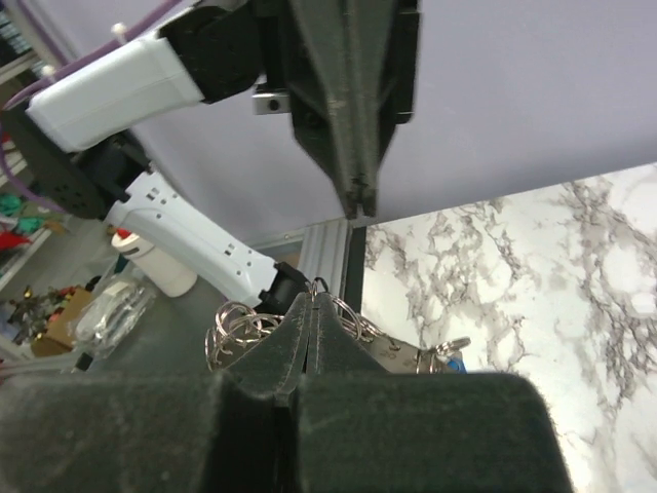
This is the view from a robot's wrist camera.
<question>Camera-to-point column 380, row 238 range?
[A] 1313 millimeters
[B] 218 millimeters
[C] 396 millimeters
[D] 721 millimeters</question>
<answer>[D] 721 millimeters</answer>
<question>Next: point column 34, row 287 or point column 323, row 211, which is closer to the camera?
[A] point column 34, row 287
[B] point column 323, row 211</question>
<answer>[B] point column 323, row 211</answer>
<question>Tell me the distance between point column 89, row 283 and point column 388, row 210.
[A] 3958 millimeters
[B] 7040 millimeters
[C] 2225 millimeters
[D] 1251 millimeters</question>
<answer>[C] 2225 millimeters</answer>
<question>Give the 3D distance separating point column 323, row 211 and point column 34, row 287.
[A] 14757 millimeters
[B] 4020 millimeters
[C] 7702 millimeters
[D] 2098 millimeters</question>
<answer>[D] 2098 millimeters</answer>
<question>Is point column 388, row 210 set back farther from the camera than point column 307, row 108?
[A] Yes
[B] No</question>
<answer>[A] Yes</answer>
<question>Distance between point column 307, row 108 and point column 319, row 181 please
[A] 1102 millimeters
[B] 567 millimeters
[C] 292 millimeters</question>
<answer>[B] 567 millimeters</answer>
